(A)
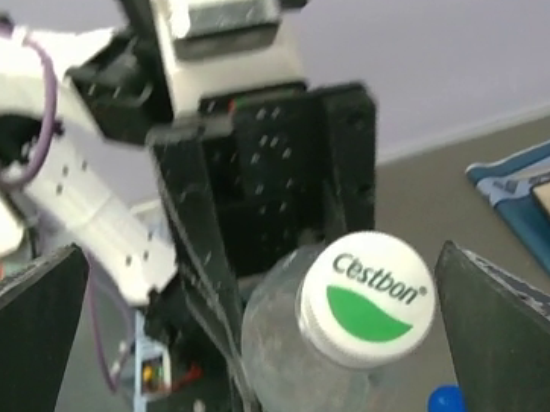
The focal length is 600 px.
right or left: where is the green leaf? right
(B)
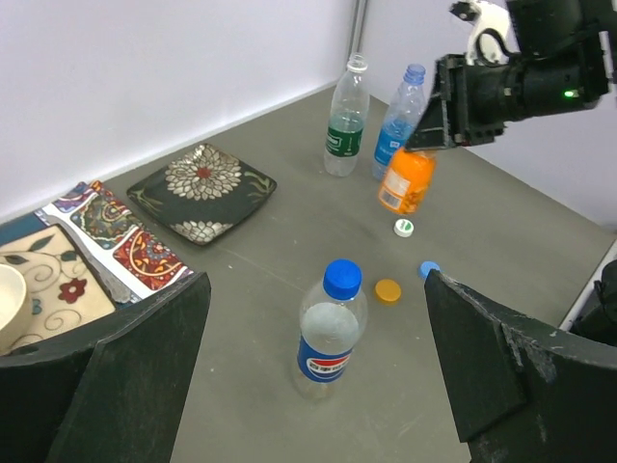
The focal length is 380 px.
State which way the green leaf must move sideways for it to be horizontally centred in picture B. right
